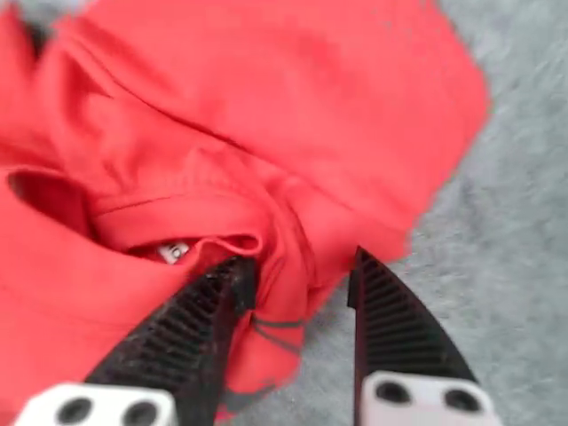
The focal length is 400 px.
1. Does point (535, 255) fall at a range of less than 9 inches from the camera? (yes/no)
yes
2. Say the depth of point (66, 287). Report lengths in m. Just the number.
0.107
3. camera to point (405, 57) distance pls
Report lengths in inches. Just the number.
4.8
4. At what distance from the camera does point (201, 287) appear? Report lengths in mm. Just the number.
112
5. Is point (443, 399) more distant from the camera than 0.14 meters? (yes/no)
no
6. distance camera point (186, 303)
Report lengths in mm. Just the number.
105
